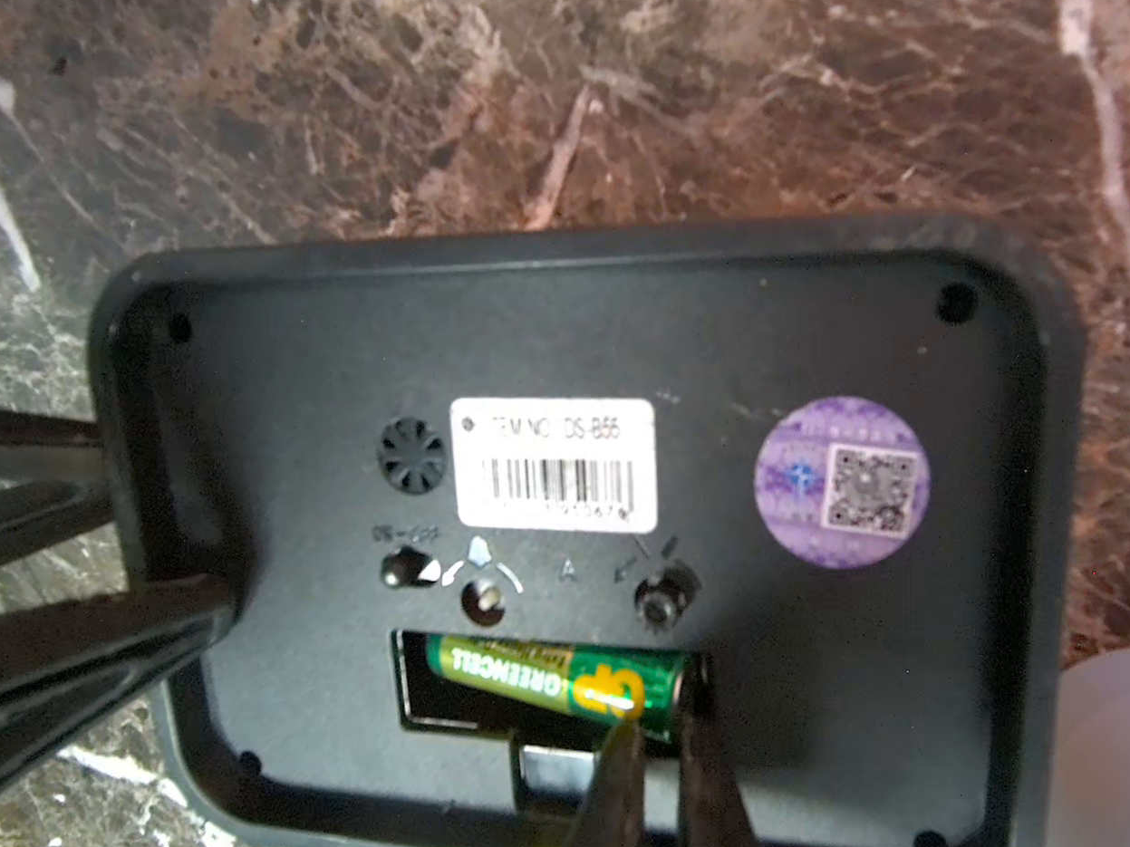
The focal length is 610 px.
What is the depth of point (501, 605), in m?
0.099
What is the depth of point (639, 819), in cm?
8.0
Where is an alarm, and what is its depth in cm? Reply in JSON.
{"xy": [640, 494], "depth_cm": 9.1}
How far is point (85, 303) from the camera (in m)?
0.147
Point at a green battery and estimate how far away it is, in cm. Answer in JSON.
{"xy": [556, 677], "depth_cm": 9.8}
